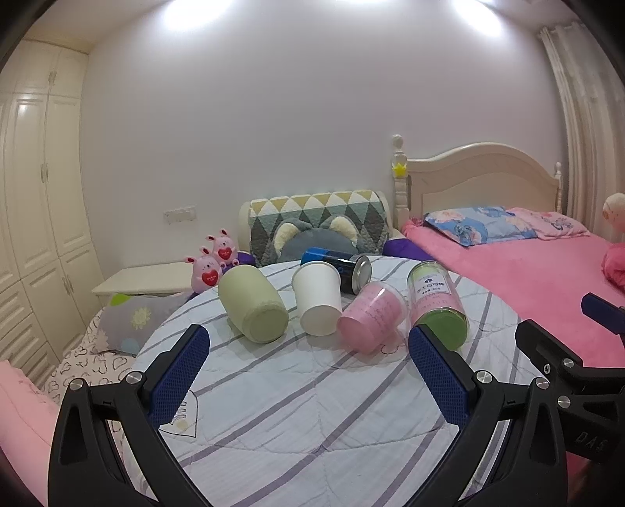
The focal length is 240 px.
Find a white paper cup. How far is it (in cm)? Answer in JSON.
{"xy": [316, 298], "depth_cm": 28.6}
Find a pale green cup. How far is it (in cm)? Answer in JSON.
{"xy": [252, 302], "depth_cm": 27.8}
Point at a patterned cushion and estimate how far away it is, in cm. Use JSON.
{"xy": [318, 226], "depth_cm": 105.8}
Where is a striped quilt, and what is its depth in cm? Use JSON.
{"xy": [313, 410], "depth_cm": 18.6}
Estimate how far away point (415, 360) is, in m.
0.099
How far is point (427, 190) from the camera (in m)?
1.206
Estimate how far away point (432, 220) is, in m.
1.139
